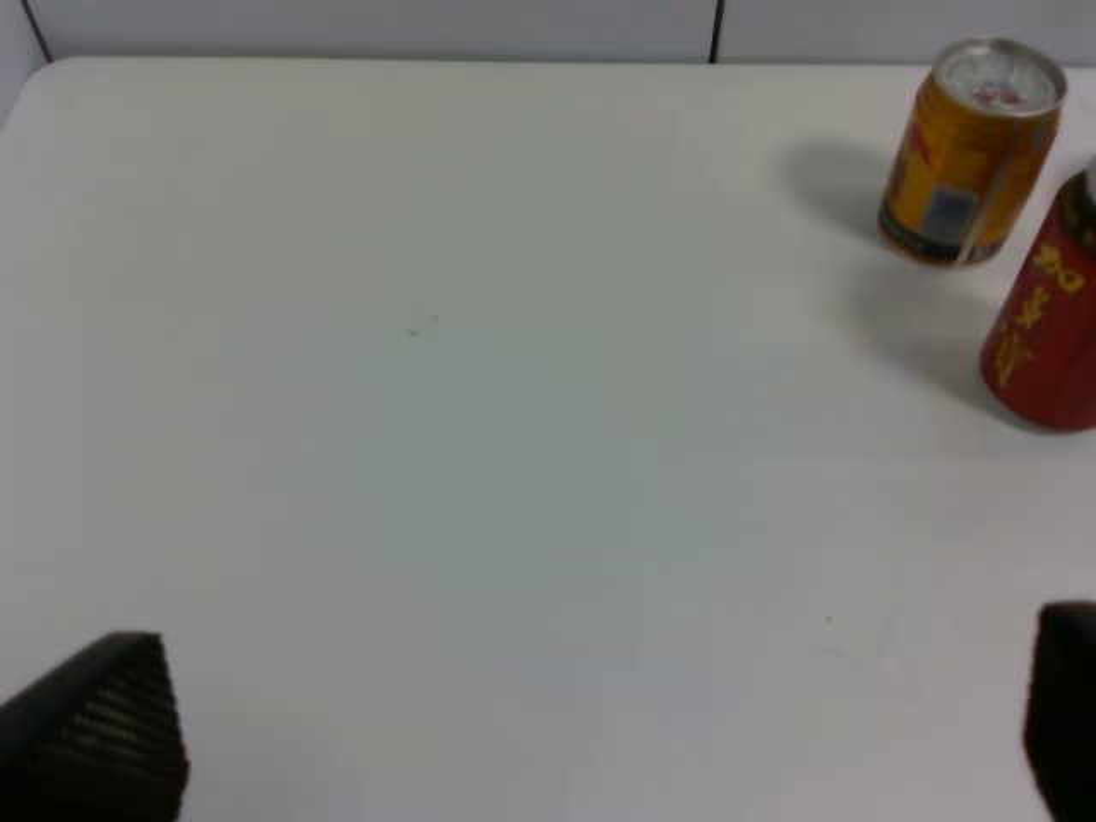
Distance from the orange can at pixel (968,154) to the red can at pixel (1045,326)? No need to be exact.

Around 93 mm, point to point.

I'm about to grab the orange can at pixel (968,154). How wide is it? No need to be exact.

I'd put it at 60 mm.

